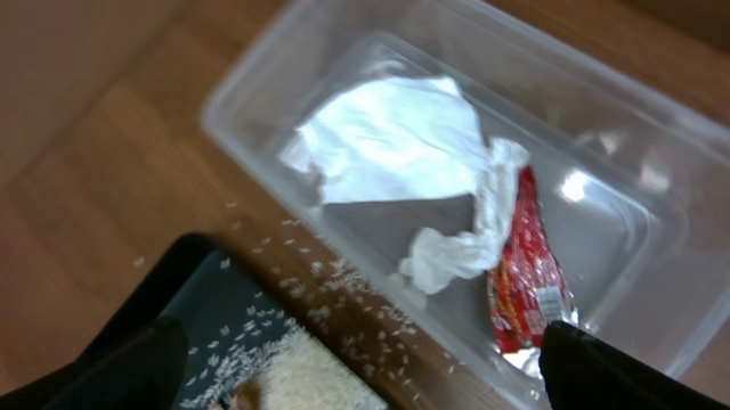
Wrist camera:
(1) Range to the spot at pixel x=518, y=199? Tell me briefly.
Solution: Depth: 0.266 meters.
(2) From this vantage point, how far off is the spot at pixel x=518, y=289? Tell me briefly.
Solution: The spot at pixel x=518, y=289 sits about 0.266 meters away.
(3) Could you estimate how far the spot at pixel x=25, y=372 is from the camera? Tell me briefly.
Solution: I'd estimate 0.360 meters.
(4) So how far away from us is the spot at pixel x=361, y=89 in this picture? Tell me briefly.
Solution: Roughly 0.343 meters from the viewpoint.
(5) Estimate the distance from the camera to the spot at pixel x=593, y=230. Tell me briefly.
Solution: Depth: 0.293 meters.
(6) Find the depth of the spot at pixel x=19, y=46. Tell me briefly.
Solution: The spot at pixel x=19, y=46 sits about 0.378 meters away.
(7) I'm wondering how far the spot at pixel x=593, y=230 is from the spot at pixel x=361, y=89. Tell me briefly.
Solution: Best guess: 0.231 meters.
(8) Depth estimate for the spot at pixel x=48, y=336, please. Tell me briefly.
Solution: 0.366 meters from the camera.
